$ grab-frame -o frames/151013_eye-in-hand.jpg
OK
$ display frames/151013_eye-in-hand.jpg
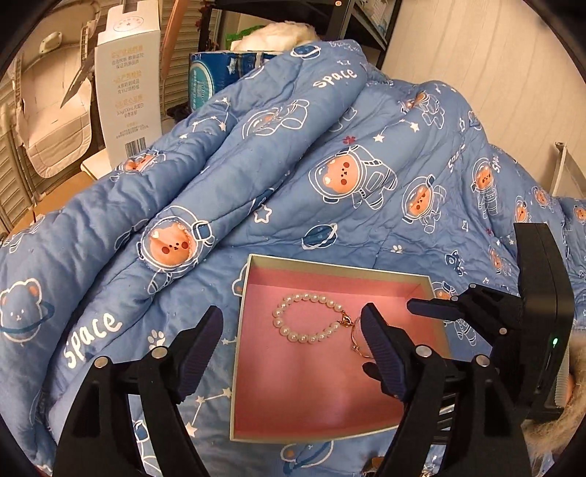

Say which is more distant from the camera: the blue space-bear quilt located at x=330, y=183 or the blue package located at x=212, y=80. The blue package.
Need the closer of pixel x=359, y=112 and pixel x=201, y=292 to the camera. Pixel x=201, y=292.
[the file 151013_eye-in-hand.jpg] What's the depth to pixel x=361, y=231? 29.6 centimetres.
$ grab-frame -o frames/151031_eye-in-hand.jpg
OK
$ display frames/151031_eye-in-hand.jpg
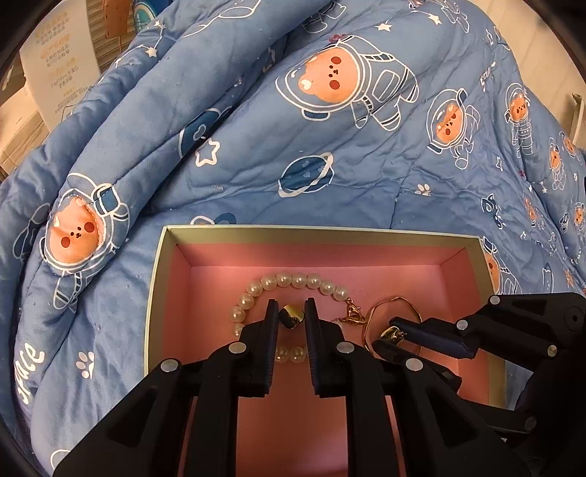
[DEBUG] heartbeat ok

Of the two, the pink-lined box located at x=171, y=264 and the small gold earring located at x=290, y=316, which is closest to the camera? The pink-lined box.
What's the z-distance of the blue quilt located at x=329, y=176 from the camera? 17.9 centimetres.
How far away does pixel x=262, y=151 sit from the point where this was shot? 14.7 centimetres.
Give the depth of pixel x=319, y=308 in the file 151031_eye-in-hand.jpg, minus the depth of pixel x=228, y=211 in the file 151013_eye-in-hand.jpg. -7.3 centimetres.
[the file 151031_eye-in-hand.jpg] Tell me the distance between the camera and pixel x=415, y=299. 14.4 centimetres.
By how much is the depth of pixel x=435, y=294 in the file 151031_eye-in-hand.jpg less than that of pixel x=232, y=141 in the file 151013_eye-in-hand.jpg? 10.4 centimetres.
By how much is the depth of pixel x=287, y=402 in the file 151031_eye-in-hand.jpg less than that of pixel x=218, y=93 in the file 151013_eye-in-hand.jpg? 15.0 centimetres.
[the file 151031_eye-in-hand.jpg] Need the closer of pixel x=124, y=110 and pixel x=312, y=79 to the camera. Pixel x=124, y=110.
